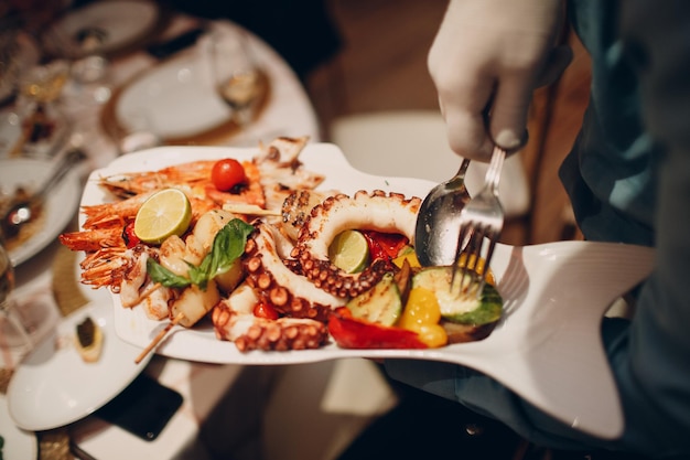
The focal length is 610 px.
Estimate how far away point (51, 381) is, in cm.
63.8
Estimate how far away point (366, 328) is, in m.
0.510
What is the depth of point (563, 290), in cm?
51.0
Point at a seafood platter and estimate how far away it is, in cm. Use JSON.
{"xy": [337, 274], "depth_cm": 54.7}
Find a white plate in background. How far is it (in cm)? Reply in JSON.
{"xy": [69, 375], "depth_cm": 64.4}
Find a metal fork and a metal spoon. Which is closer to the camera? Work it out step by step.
Metal fork: pixel (480, 230), depth: about 49.9 cm
Metal spoon: pixel (441, 221), depth: about 57.4 cm
Depths: 49.9 < 57.4
Closer to the camera: metal fork
